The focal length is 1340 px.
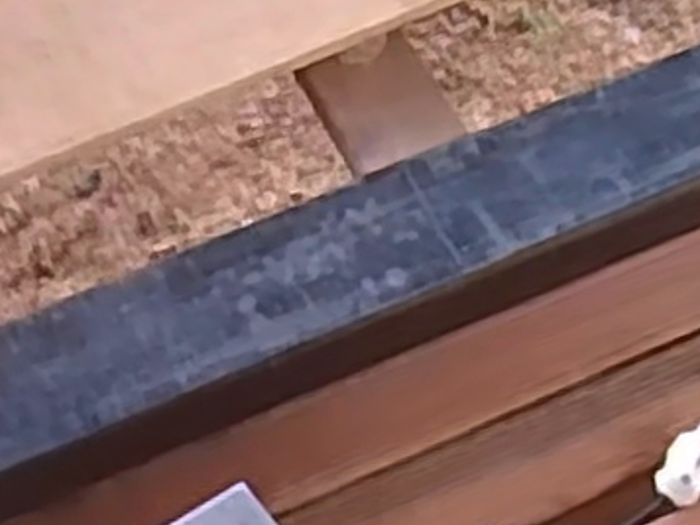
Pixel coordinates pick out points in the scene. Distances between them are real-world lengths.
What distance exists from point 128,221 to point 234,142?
0.21m

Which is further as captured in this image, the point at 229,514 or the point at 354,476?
the point at 354,476

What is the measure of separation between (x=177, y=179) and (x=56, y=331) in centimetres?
115.0

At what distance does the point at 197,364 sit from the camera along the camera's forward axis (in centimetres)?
88.9

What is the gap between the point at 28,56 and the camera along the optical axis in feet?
3.21

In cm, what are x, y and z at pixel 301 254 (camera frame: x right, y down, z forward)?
(-3.4, -0.6, 93.2)

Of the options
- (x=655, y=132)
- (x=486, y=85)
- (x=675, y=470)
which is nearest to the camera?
(x=675, y=470)

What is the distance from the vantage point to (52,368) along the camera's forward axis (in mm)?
891

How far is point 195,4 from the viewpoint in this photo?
0.99 metres

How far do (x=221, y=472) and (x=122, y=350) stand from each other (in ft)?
0.35

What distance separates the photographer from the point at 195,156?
205.4 cm

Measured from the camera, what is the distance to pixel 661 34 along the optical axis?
2195 mm

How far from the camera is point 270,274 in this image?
0.92 m

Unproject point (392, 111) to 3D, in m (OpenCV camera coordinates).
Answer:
(0.031, -0.113, 0.996)

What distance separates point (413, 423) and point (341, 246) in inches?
5.22

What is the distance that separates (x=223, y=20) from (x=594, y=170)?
0.960 feet

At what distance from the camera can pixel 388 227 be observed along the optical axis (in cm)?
94.2

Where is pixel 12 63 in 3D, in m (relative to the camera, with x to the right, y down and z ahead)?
(-0.246, -0.145, 0.973)

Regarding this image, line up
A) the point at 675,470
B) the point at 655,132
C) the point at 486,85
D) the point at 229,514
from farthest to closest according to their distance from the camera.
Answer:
1. the point at 486,85
2. the point at 655,132
3. the point at 675,470
4. the point at 229,514

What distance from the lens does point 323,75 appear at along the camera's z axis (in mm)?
1003

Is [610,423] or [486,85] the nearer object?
[610,423]

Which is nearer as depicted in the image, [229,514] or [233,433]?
[229,514]

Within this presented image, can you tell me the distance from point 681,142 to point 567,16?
4.217ft
